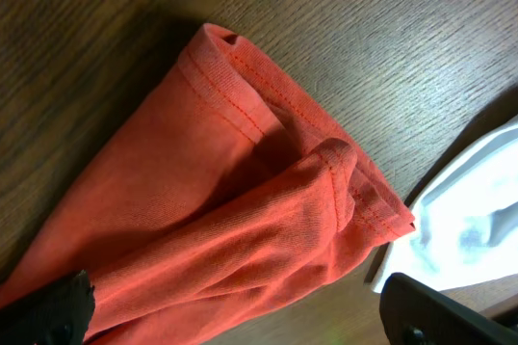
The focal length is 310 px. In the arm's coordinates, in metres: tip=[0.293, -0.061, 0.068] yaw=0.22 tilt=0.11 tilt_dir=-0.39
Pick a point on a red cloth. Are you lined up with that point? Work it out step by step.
Red cloth: pixel (232, 203)
Spot straight below the gripper: (226, 188)
Error right in the picture ~ 0.002 m
Error up in the picture ~ -0.005 m
Picture right, in the arm's axes = (cos(yaw), sin(yaw)) = (cos(0.22), sin(0.22)) = (0.976, 0.218)
Picture up, in the arm's axes = (-sin(yaw), cos(yaw)) = (-0.218, 0.976)
Move = error right * picture right + error up * picture up = 0.002 * (0.976, 0.218) + (-0.005) * (-0.218, 0.976) = (0.003, -0.004) m
New position = tip + move = (0.293, -0.061) + (0.003, -0.004) = (0.296, -0.065) m
Length of the move = sqrt(0.003**2 + (-0.004)**2) = 0.005 m
Lined up (within 0.02 m)? 0.005 < 0.02, so yes
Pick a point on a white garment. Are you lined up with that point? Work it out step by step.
White garment: pixel (478, 241)
Spot straight below the gripper: (226, 188)
Error right in the picture ~ 0.155 m
Error up in the picture ~ -0.052 m
Picture right, in the arm's axes = (cos(yaw), sin(yaw)) = (cos(0.22), sin(0.22)) = (0.976, 0.218)
Picture up, in the arm's axes = (-sin(yaw), cos(yaw)) = (-0.218, 0.976)
Move = error right * picture right + error up * picture up = 0.155 * (0.976, 0.218) + (-0.052) * (-0.218, 0.976) = (0.163, -0.017) m
New position = tip + move = (0.293, -0.061) + (0.163, -0.017) = (0.456, -0.078) m
Length of the move = sqrt(0.163**2 + (-0.017)**2) = 0.164 m
Lined up (within 0.02 m)? 0.164 >= 0.02, so no
